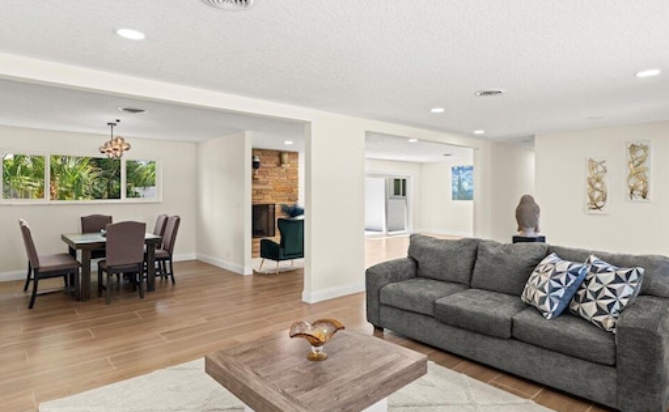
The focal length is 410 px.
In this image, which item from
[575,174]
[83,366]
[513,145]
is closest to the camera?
[83,366]

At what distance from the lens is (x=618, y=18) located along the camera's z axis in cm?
233

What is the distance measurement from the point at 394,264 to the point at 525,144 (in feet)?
19.2

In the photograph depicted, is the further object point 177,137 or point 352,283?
point 177,137

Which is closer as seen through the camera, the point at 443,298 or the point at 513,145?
the point at 443,298

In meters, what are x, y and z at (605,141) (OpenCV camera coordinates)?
(4.05, -0.96, 6.01)

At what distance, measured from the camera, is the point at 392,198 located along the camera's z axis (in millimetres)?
12031

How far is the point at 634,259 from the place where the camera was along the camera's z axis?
2.73m

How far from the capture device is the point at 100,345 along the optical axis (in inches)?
139

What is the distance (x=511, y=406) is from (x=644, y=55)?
2629mm

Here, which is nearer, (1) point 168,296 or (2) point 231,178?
(1) point 168,296

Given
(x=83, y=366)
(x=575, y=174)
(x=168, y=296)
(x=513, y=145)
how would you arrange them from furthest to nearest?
(x=513, y=145) → (x=575, y=174) → (x=168, y=296) → (x=83, y=366)

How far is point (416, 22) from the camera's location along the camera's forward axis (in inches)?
94.7

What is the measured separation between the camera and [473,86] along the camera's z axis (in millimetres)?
3827

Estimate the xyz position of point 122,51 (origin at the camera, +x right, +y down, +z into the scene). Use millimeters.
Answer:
(-1474, -1074, 2922)

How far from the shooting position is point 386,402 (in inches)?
90.3

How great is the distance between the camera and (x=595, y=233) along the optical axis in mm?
6132

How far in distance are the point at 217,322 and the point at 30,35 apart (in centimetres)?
281

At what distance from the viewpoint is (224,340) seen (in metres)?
3.64

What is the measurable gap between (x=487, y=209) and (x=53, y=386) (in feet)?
22.5

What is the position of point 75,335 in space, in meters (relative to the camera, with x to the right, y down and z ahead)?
(-2.38, 1.19, 3.78)

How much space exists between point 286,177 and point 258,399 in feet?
23.5

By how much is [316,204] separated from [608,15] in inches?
131
